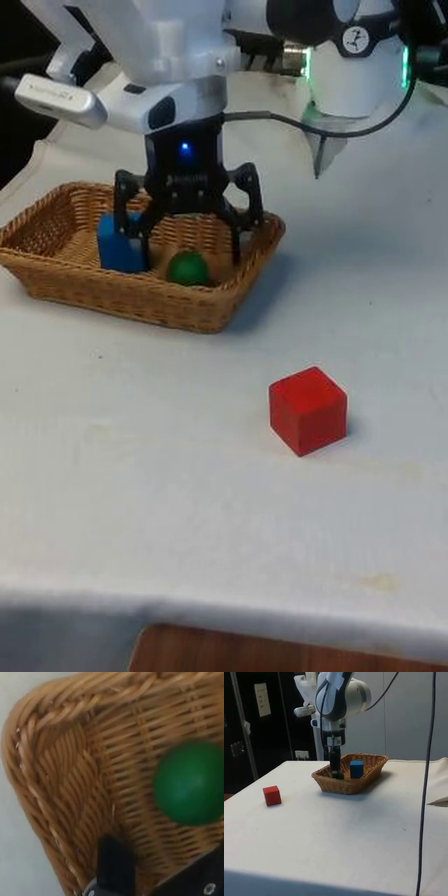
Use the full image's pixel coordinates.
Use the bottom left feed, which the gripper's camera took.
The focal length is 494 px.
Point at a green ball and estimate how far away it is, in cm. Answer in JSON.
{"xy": [195, 781], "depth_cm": 23.6}
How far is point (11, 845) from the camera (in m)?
0.331
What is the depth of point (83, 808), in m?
0.270
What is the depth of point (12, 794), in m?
0.305
